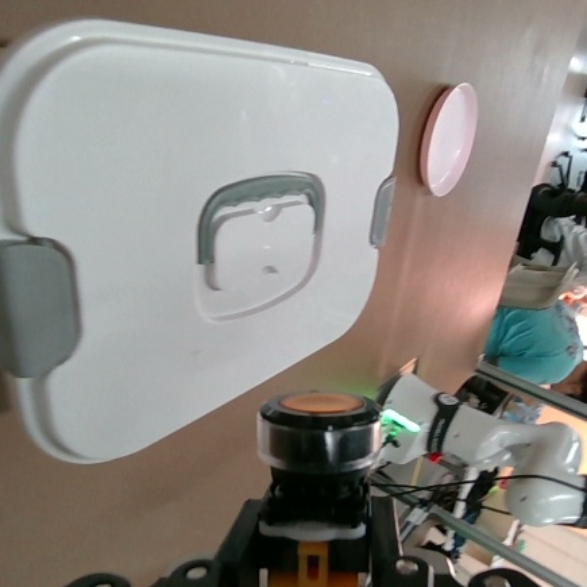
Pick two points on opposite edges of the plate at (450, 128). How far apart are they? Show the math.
True size: about 17.2 cm
Edge pixels: (434, 193), (462, 83)
Apparent size = sqrt((462 - 434)^2 + (193 - 83)^2) = 114 px
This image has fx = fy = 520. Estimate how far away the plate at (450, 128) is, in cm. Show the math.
Depth = focal length * true size / apparent size = 520 * 17.2 / 114 = 78.5 cm
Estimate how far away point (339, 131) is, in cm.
36.6
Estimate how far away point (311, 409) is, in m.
0.145
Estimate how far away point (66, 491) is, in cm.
47.7
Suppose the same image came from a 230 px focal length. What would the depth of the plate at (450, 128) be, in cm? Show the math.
Depth = focal length * true size / apparent size = 230 * 17.2 / 114 = 34.7 cm
